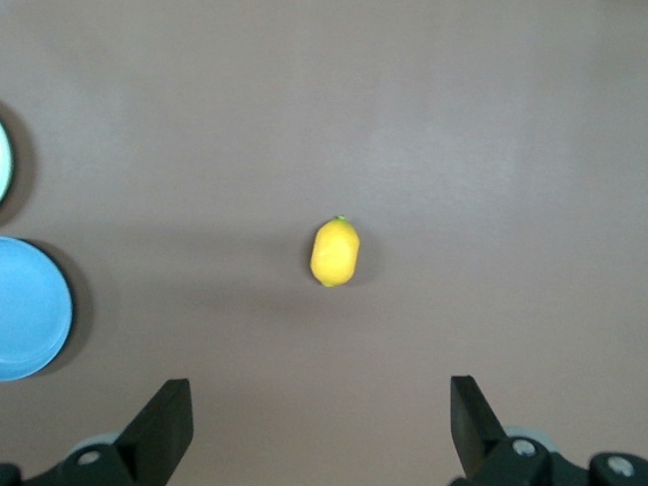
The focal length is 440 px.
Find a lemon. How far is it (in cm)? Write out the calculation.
Pixel: (334, 257)
Endpoints: (328, 286), (342, 216)
Apparent span = √((342 - 328)² + (286 - 216)²) = 71 px
Real span ≈ 9.4 cm
Depth = focal length · real span / apparent span = 440 · 9.4 / 71 = 58.3 cm
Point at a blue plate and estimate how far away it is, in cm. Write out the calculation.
Pixel: (27, 303)
Endpoints: (28, 244), (28, 375)
Apparent span = 375 - 244 = 131 px
Real span ≈ 17.8 cm
Depth = focal length · real span / apparent span = 440 · 17.8 / 131 = 59.8 cm
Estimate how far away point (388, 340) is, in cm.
61.1
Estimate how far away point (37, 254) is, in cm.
59.1
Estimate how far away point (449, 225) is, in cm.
60.2
